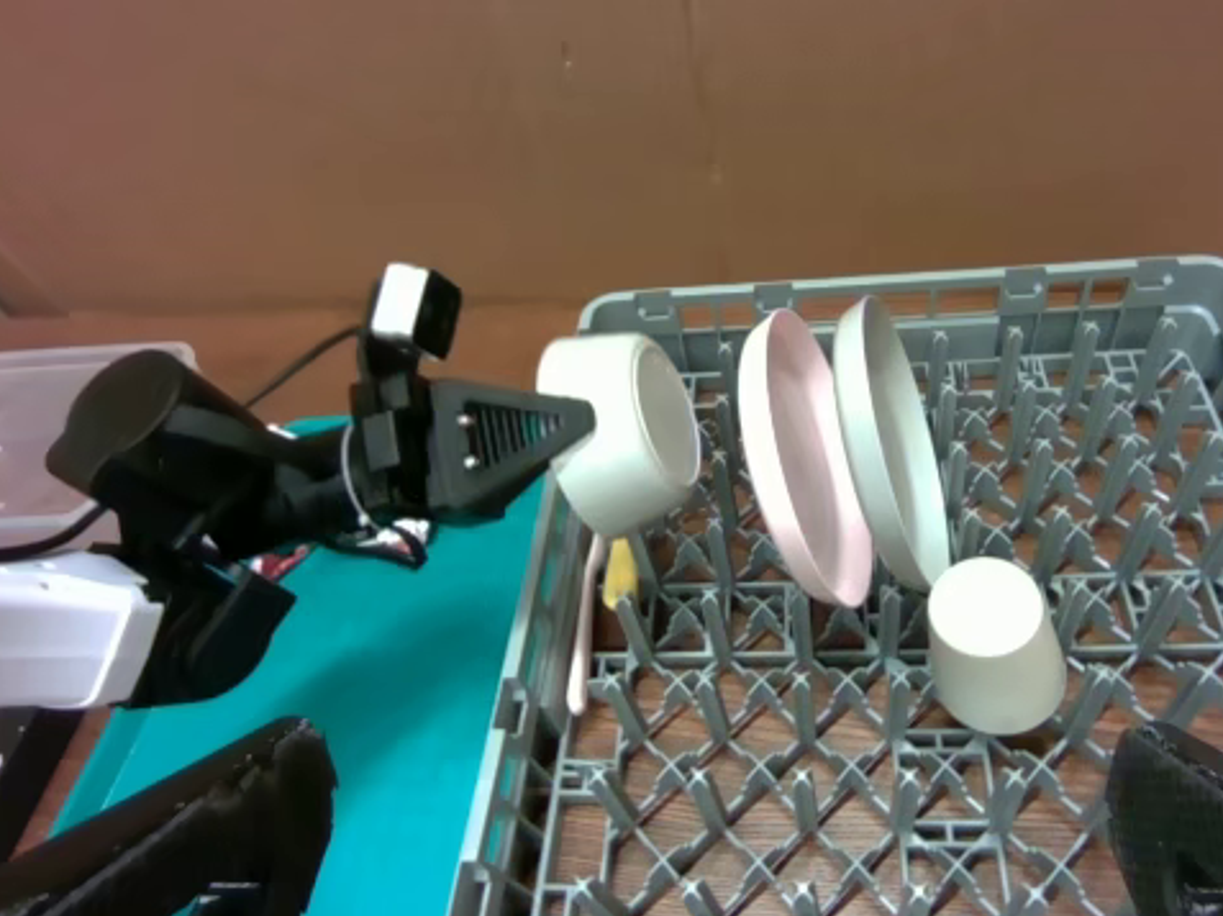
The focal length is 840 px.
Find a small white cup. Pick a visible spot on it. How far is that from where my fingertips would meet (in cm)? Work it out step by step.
Where the fingertips would meet: pixel (716, 764), depth ≈ 9.5 cm
Small white cup: pixel (996, 650), depth ≈ 41.3 cm
Forward = object depth − fingertip depth = 41.3 − 9.5 = 31.8 cm
Right of the fingertips ≈ 13.8 cm
Down from the fingertips ≈ 6.1 cm
Total distance = √(forward² + right² + down²) = √(31.8² + 13.8² + 6.1²) = 35.2 cm
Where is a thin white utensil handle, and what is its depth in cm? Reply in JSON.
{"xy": [585, 629], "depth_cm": 53.8}
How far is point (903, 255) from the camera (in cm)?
73.5
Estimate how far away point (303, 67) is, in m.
0.67
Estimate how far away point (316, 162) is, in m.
0.73
